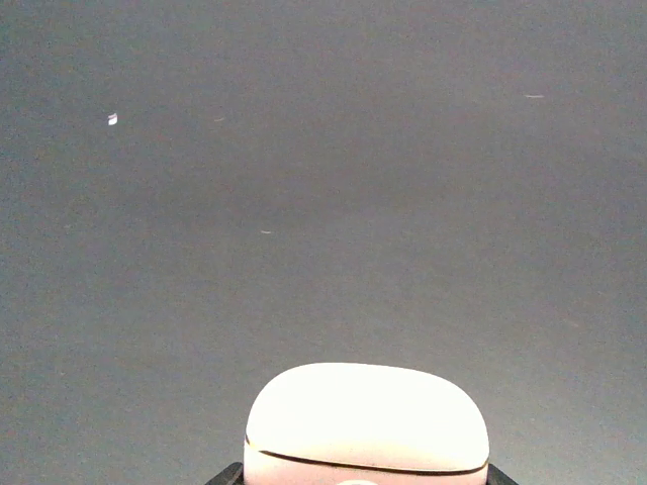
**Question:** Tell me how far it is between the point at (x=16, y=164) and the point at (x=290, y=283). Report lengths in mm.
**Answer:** ~180mm

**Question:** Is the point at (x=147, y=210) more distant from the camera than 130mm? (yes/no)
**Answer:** Yes

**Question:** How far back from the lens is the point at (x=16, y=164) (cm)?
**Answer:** ~27.8cm

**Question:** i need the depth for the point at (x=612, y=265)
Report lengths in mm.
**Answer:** ~242mm

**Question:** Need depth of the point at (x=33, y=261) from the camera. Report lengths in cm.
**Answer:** ~26.4cm

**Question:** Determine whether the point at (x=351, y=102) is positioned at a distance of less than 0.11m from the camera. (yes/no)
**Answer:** No

